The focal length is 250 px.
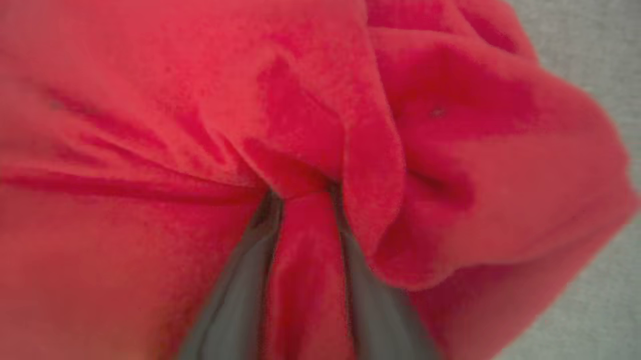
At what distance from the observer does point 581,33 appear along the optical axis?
0.070 meters

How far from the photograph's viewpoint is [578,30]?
0.071 meters

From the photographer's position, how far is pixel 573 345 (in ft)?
0.297

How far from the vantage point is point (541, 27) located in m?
0.072
